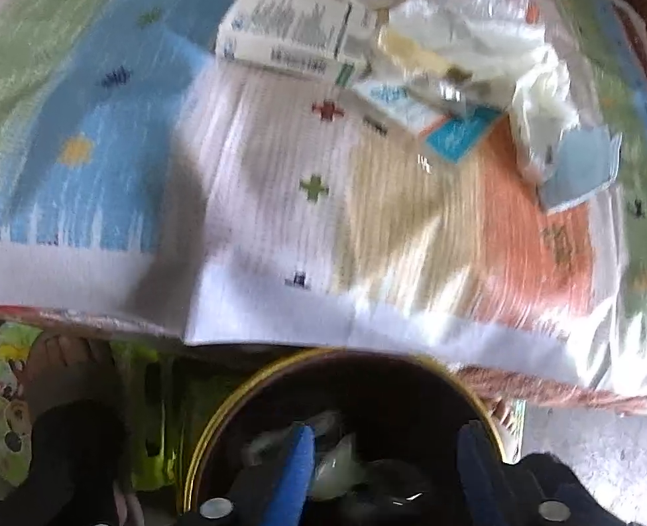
The white carton at x=292, y=29 has a depth from the camera of 0.235 m.
From the look of it, the light blue pack at x=577, y=168 is 0.261 m from the camera.
The picture puts the spot at x=563, y=412 at a depth of 0.900 m.
From the light blue pack at x=577, y=168 to the white carton at x=292, y=29 it is 0.226 m.
The camera is separated from the spot at x=637, y=506 by 0.892 m.
Taking depth into account, the spot at x=455, y=36 and the spot at x=638, y=163 are 0.319 m apart.
The straight-line distance between the spot at x=313, y=230 and the spot at x=301, y=99 is 0.093 m.
The distance between the camera and the spot at x=313, y=230 comes out to 0.220 m.
